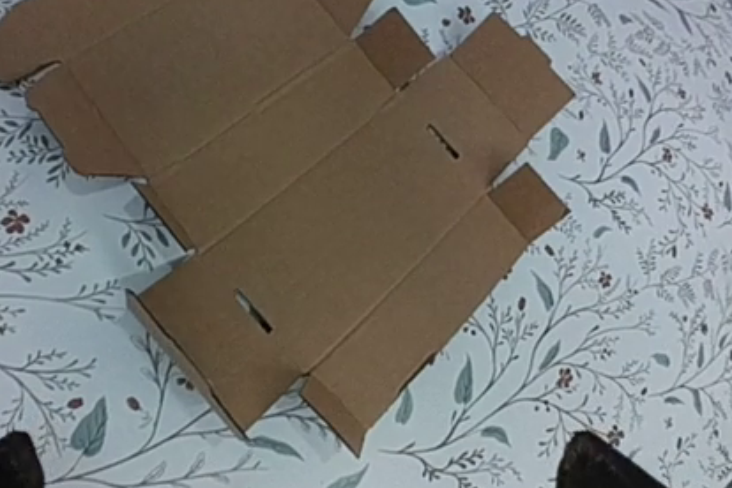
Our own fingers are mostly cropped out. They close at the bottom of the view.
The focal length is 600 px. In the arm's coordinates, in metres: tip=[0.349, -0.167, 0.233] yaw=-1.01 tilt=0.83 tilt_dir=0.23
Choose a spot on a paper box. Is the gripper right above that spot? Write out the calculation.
Paper box: pixel (322, 165)
Going straight down, the gripper lands at: (156, 402)
Offset right in the image ≈ 0.095 m
Offset up in the image ≈ 0.145 m
Image right, in the arm's axes = (cos(yaw), sin(yaw)) = (cos(-1.01), sin(-1.01)) = (0.532, -0.847)
Image up, in the arm's axes = (-sin(yaw), cos(yaw)) = (0.847, 0.532)
Move = offset right × image right + offset up × image up = 0.095 × (0.532, -0.847) + 0.145 × (0.847, 0.532) = (0.173, -0.003) m
New position = tip + move = (0.349, -0.167) + (0.173, -0.003) = (0.522, -0.170) m
Distance to move = √(0.173² + (-0.003)²) = 0.173 m
Lined up (within 0.02 m)? 0.173 ≥ 0.02, so no
